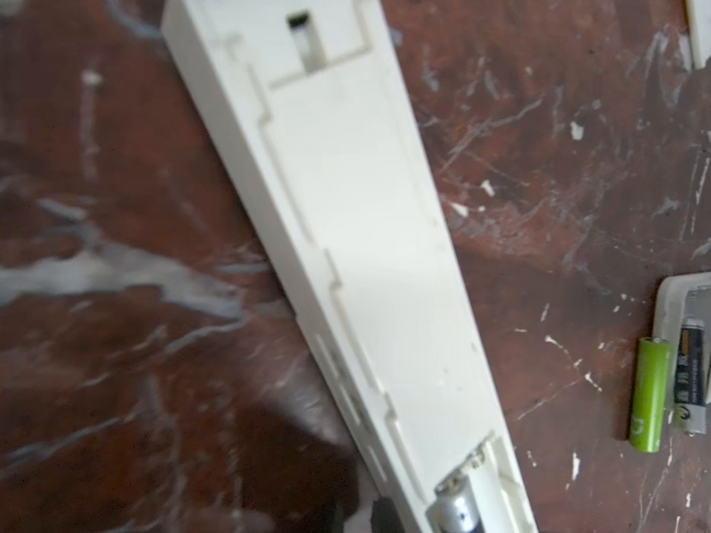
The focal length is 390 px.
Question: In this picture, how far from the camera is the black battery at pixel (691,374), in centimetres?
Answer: 15.2 cm

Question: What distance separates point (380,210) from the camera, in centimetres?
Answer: 7.0 cm

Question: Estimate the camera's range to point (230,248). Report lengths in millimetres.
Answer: 78 mm

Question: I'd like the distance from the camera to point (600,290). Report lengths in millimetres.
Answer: 142 mm

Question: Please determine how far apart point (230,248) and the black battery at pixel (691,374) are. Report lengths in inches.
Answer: 7.0 in

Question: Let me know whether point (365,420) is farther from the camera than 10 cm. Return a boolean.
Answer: False

